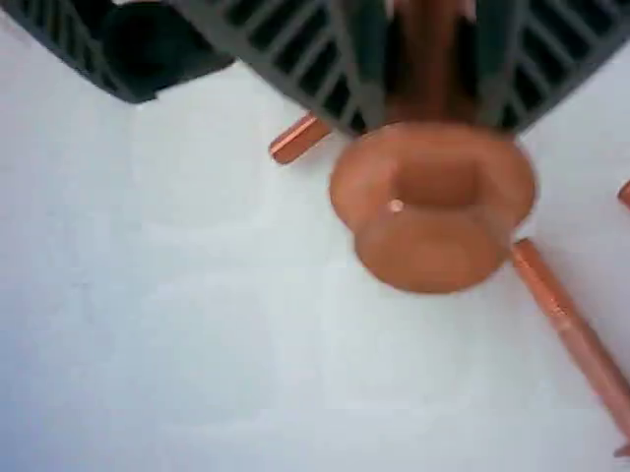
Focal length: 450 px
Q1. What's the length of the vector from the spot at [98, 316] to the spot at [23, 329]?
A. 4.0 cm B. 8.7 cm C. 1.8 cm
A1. A

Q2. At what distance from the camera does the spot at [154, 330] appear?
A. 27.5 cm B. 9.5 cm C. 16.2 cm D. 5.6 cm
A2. A

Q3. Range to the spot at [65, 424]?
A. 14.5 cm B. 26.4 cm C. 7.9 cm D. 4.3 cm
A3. B

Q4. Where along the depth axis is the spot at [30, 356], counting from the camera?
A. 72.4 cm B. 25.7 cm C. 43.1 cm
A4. B

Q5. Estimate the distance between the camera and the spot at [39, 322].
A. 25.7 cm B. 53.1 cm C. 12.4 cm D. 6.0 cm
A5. A

